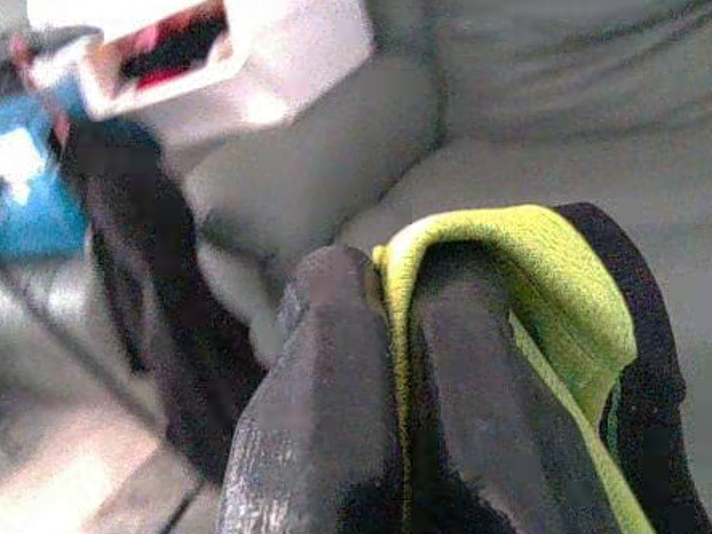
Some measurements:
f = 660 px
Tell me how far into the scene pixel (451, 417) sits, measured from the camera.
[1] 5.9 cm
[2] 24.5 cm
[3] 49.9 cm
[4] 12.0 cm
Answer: [1]
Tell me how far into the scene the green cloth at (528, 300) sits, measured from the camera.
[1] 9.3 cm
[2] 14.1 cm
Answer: [1]
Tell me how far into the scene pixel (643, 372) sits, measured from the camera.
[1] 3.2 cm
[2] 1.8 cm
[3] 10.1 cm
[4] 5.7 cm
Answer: [3]
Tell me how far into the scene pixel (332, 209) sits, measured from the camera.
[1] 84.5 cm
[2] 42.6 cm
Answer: [1]
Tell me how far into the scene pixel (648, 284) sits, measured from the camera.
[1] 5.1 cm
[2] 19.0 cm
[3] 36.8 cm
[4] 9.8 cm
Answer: [4]
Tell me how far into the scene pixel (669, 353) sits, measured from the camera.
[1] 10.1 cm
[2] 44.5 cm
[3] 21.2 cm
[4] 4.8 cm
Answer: [1]
